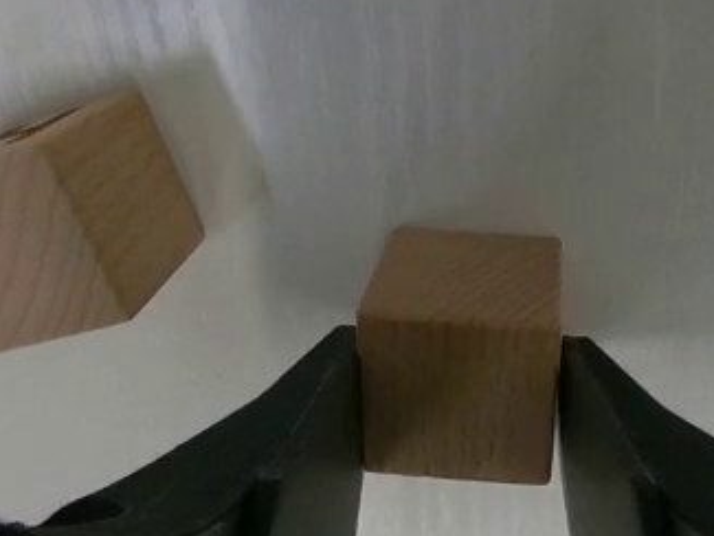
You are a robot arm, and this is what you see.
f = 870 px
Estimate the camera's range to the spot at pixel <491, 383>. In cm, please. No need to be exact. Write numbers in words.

thirteen centimetres

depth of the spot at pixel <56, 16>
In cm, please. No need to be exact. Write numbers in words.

fifteen centimetres

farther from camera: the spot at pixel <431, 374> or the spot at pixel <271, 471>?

the spot at pixel <431, 374>

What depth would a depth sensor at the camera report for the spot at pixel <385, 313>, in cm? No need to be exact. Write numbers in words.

thirteen centimetres

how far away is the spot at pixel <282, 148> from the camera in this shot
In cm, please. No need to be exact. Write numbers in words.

fifteen centimetres

